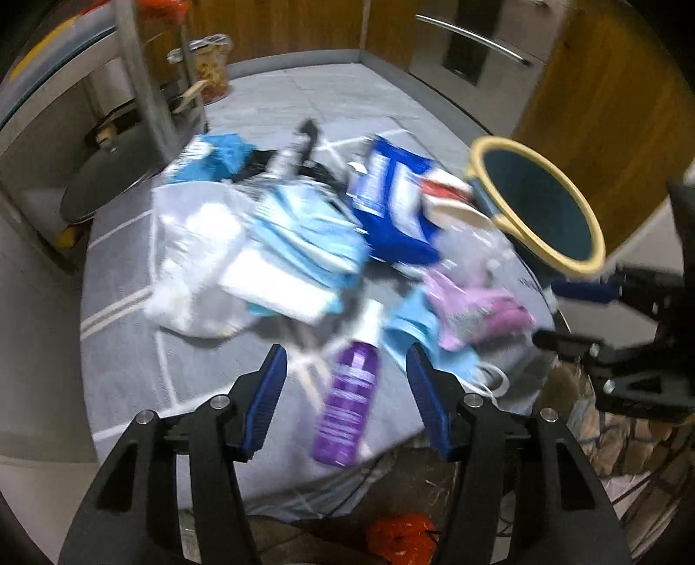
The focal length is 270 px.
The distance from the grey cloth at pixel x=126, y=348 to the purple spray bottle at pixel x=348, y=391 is 8.4 inches.
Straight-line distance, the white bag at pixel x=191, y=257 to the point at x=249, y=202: 2.4 inches.
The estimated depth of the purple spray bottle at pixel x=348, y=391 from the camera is 6.5 inches.
